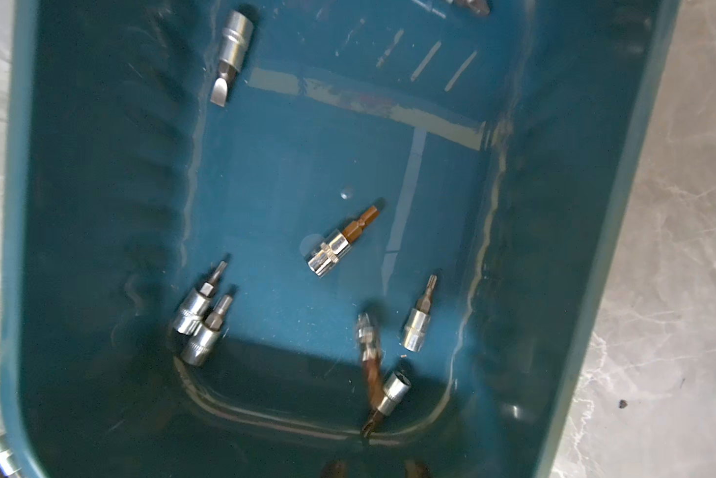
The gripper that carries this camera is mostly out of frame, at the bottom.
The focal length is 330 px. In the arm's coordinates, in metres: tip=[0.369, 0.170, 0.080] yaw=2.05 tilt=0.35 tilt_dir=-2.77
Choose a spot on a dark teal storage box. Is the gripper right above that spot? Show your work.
Dark teal storage box: at (175, 458)
Going straight down, the gripper lands at: (365, 382)
Error right in the image ~ -0.076 m
Error up in the image ~ -0.016 m
Image right, in the arm's axes = (cos(yaw), sin(yaw)) = (cos(2.05), sin(2.05)) = (-0.461, 0.887)
Image up, in the arm's axes = (-sin(yaw), cos(yaw)) = (-0.887, -0.461)
Move = error right * image right + error up * image up = -0.076 * (-0.461, 0.887) + (-0.016) * (-0.887, -0.461) = (0.049, -0.060) m
New position = tip + move = (0.369, 0.170) + (0.049, -0.060) = (0.418, 0.110) m
Distance to move = sqrt(0.049**2 + (-0.060)**2) = 0.077 m
Lined up (within 0.02 m)? 0.077 >= 0.02, so no
